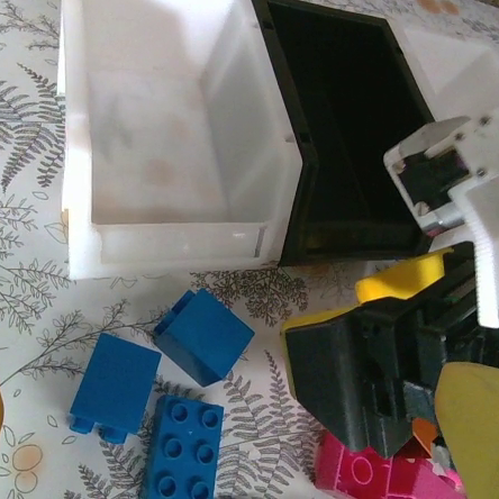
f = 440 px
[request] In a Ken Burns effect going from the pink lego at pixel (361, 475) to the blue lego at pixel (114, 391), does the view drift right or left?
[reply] Left
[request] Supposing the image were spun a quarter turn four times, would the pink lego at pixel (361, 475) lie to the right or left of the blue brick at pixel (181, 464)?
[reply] Right
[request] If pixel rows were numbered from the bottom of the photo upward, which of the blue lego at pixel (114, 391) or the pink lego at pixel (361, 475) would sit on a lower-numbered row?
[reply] The pink lego
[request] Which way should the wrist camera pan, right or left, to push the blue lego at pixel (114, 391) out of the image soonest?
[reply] Right
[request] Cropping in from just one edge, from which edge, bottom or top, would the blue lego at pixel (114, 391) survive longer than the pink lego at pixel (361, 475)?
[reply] Bottom
